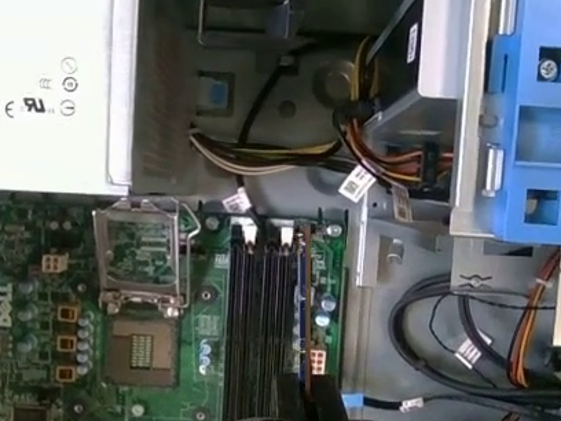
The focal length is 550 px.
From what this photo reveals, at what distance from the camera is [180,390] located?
0.323m

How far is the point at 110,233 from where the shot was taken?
310mm

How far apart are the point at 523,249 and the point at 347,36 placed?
0.502 ft

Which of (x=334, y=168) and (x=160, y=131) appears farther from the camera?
(x=334, y=168)

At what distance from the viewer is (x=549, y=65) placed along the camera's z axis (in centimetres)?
17.3

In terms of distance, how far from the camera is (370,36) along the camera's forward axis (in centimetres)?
29.8

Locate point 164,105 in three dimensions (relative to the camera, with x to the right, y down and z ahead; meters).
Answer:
(-0.048, -0.044, 0.228)

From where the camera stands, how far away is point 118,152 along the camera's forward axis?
17.8 centimetres

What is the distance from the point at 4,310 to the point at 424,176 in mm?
257

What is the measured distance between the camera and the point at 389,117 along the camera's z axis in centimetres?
22.8

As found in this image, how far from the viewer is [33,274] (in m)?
0.315

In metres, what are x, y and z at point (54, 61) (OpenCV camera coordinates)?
(-0.073, -0.048, 0.177)

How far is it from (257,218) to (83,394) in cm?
15.2

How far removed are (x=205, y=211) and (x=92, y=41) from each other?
0.538 ft

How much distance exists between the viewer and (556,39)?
0.169 metres

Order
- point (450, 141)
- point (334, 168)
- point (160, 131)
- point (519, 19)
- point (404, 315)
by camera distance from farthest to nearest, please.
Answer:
point (404, 315) > point (334, 168) > point (450, 141) > point (160, 131) > point (519, 19)

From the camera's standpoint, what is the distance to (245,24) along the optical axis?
184 millimetres

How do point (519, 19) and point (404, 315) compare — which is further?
point (404, 315)

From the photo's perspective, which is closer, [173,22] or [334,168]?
[173,22]

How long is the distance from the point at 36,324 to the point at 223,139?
0.158 m

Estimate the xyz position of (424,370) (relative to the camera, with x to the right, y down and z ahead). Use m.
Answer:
(0.088, 0.098, 0.328)

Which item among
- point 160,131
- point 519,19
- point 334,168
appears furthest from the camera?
point 334,168
